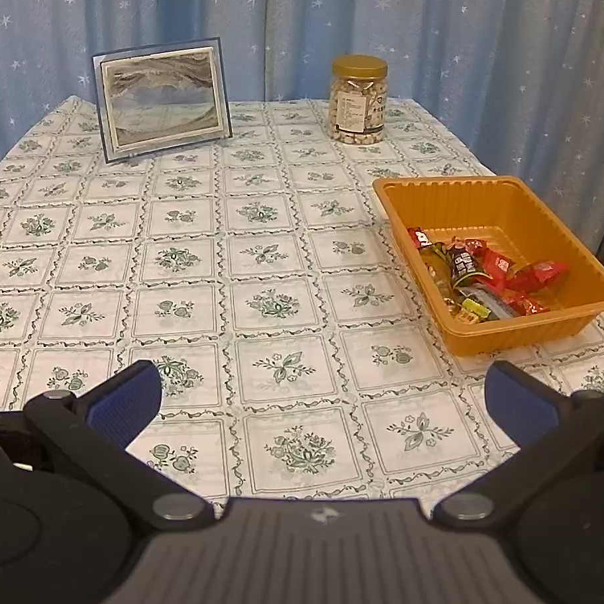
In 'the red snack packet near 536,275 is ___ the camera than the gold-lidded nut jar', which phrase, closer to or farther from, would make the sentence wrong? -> Farther from.
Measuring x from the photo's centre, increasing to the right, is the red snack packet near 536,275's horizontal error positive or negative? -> Positive.
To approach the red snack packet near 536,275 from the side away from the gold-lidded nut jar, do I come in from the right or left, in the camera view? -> Right.
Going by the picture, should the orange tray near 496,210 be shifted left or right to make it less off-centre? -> Left.
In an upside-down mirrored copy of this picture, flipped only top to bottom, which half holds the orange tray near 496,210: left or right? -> Right.
